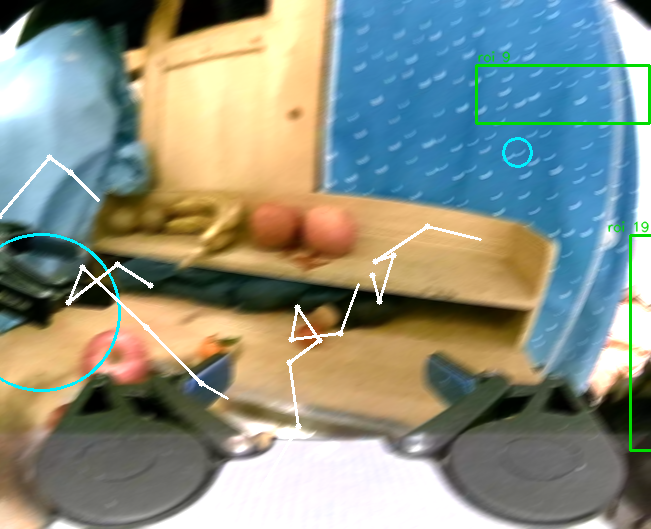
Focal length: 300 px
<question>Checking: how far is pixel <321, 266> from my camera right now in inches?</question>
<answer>13.8</answer>
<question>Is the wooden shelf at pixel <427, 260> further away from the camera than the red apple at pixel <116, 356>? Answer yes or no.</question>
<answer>yes</answer>
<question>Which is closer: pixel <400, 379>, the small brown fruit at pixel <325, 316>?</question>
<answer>pixel <400, 379></answer>
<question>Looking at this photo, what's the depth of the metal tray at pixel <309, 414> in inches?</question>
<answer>8.6</answer>
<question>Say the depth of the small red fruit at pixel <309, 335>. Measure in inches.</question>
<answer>12.4</answer>
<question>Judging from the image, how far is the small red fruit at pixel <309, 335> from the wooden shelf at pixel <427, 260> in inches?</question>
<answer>7.1</answer>
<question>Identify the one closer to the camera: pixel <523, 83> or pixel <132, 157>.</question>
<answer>pixel <523, 83></answer>
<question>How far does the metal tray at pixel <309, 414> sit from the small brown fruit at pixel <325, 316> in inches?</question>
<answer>5.6</answer>
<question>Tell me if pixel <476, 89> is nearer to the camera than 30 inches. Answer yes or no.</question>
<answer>yes</answer>
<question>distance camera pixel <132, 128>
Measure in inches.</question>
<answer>18.0</answer>
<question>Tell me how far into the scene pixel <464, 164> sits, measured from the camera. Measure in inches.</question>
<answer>14.2</answer>
